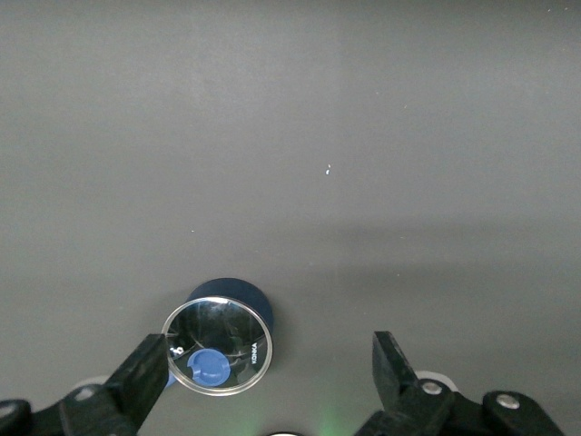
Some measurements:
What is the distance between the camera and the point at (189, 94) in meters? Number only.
0.526

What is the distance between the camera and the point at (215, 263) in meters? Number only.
0.591

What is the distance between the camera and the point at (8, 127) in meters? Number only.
0.542

